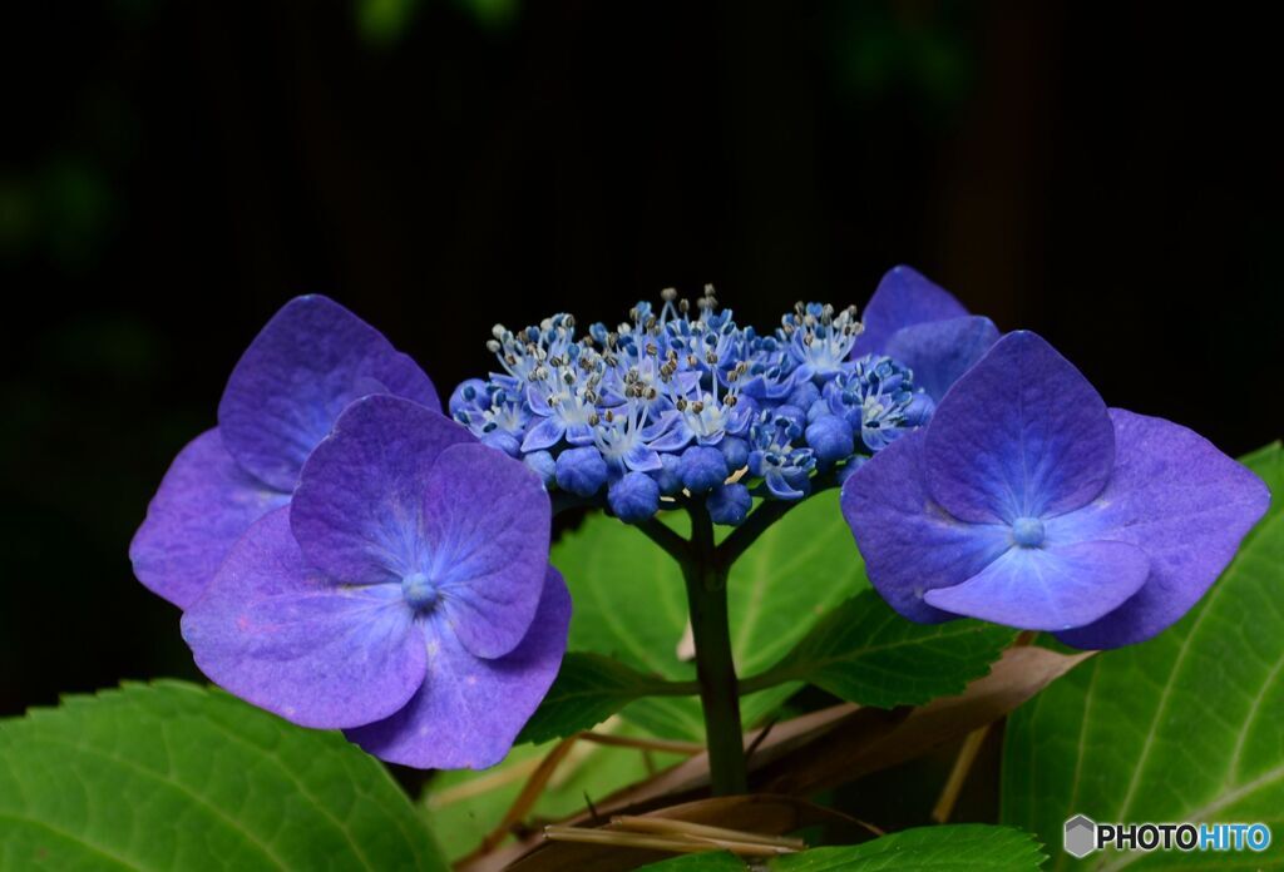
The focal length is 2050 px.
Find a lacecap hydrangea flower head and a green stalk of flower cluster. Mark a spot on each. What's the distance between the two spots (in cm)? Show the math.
Lacecap hydrangea flower head: pixel (640, 429), depth ≈ 21.6 cm
Green stalk of flower cluster: pixel (717, 625), depth ≈ 22.4 cm
Difference across the image ≈ 2.3 cm
Depth difference = 22.4 - 21.6 = 0.8 cm
Distance = √(difference across the image² + depth difference²) = √(2.3² + 0.8²) = 2.4 cm
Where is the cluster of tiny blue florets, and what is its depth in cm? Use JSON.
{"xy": [689, 406], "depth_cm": 21.3}
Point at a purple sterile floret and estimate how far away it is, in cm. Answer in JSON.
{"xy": [1047, 505], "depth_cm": 21.4}
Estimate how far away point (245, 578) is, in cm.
21.0
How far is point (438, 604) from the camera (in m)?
0.212
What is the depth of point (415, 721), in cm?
20.4
